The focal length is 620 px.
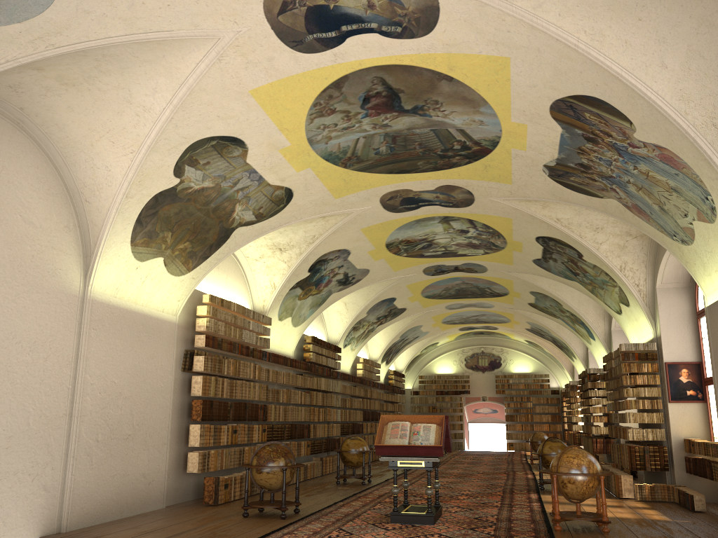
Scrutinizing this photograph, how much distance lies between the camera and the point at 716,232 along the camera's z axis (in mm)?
10103

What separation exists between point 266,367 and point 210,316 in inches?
192

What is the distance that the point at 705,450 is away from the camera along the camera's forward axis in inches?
528

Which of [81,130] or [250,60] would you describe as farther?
[81,130]

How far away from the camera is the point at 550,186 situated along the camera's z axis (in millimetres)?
13649

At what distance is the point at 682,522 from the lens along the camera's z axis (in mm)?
11759

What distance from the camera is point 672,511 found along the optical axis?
13325mm

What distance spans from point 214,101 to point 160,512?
831cm

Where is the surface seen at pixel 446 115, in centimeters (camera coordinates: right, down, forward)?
(163, -310, 1163)

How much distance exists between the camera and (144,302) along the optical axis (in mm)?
13018

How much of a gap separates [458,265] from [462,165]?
9461 millimetres

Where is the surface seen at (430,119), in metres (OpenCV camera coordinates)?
(1.37, -3.09, 11.83)

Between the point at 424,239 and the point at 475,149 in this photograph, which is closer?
the point at 475,149

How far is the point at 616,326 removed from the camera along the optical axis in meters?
23.4

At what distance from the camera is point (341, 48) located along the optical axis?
962 cm

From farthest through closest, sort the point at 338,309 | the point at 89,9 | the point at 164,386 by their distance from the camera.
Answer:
1. the point at 338,309
2. the point at 164,386
3. the point at 89,9

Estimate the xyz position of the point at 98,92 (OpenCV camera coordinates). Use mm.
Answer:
(-4044, -2931, 9651)

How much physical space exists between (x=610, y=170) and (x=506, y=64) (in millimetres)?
3314

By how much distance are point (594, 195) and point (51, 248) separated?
10.4 meters

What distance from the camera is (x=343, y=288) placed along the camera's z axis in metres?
22.1

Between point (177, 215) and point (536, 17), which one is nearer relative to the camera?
point (536, 17)

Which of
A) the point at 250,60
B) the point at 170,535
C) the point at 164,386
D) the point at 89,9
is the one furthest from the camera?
the point at 164,386

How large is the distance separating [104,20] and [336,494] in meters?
12.2
